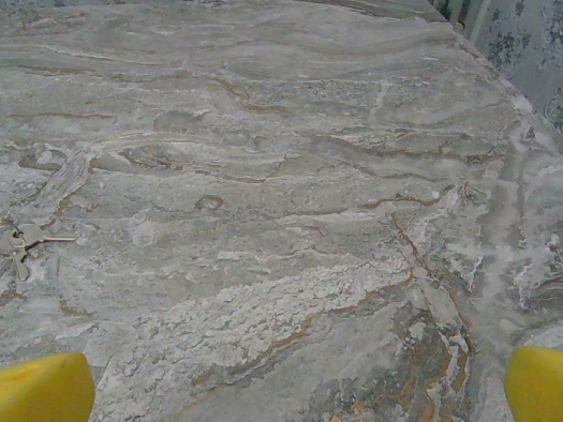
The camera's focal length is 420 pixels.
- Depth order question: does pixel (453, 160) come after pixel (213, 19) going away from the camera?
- No
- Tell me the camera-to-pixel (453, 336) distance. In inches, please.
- 6.9 in.
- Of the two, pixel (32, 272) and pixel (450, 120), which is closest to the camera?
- Pixel (32, 272).
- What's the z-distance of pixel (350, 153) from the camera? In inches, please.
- It's roughly 10.0 in from the lens.
